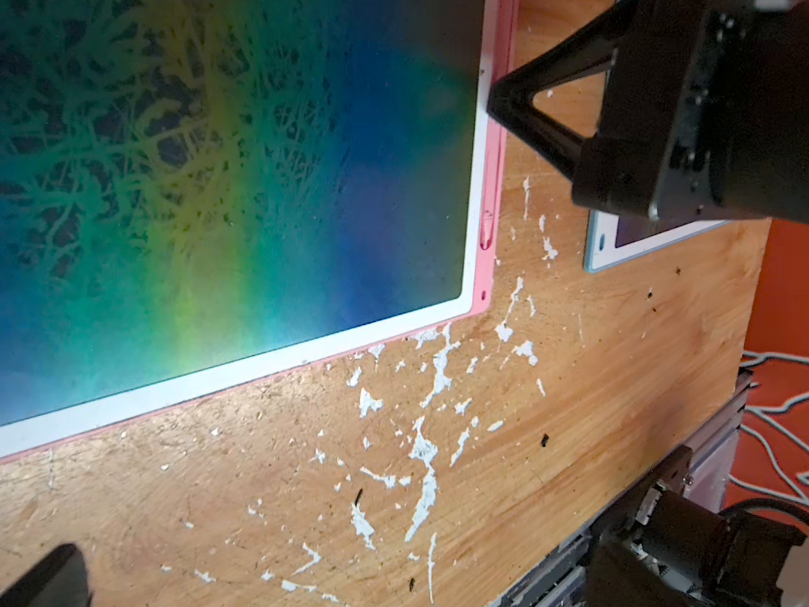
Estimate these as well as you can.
If the end effector should aim straight at the tablet at pixel (58, 145), what in-plane move is needed in centimetres?
Left: 7.6 centimetres, then up: 5.8 centimetres
Would the gripper still be short of the tablet at pixel (58, 145) after advancing 18 centimetres in the direction it points? Return a boolean.
False
